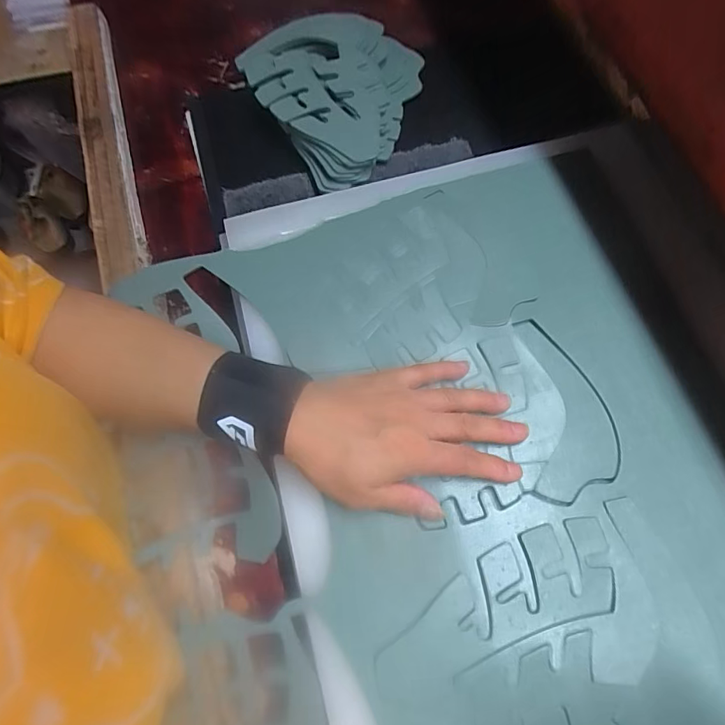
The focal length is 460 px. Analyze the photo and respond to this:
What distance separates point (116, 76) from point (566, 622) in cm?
62.3

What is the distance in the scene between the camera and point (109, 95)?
458mm

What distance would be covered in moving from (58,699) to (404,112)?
19.52 inches

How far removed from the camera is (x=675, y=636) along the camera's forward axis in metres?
0.27

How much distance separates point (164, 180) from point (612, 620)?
1.649 feet

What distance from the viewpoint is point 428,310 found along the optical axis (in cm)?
34.5

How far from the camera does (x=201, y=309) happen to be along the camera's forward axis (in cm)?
35.7

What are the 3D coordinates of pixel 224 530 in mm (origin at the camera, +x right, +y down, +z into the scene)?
(-100, 122, 337)

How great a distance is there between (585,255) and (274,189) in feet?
0.91

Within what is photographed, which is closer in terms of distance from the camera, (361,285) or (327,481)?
(327,481)

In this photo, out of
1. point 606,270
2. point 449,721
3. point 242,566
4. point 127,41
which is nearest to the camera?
point 449,721

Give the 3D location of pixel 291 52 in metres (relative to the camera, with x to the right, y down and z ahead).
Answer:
(-0.068, -0.298, 0.446)

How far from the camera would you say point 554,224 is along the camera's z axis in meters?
0.36

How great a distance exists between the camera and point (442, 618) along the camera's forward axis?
0.27 metres

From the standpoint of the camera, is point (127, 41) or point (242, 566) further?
point (127, 41)

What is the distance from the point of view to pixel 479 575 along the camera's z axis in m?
0.28

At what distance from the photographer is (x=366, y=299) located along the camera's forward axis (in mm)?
351

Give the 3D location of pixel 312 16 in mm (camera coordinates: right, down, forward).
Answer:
(-51, -348, 466)

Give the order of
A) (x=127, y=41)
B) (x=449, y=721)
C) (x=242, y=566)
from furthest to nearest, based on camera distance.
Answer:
(x=127, y=41) → (x=242, y=566) → (x=449, y=721)

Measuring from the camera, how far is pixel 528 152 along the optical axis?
15.58 inches

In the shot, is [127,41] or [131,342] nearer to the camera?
[131,342]

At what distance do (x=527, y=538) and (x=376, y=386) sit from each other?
0.13m

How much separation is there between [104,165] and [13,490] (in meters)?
0.34
